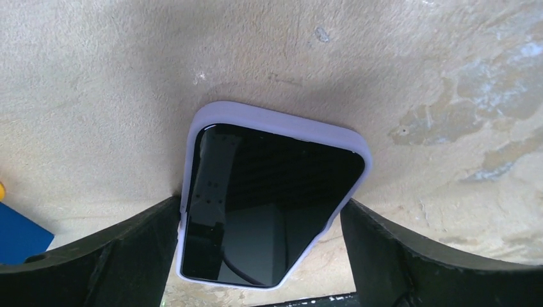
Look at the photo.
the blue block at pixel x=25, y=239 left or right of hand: Left
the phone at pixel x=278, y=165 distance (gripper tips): 39 millimetres
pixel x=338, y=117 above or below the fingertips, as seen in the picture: Above
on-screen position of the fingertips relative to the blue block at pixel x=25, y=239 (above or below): Above
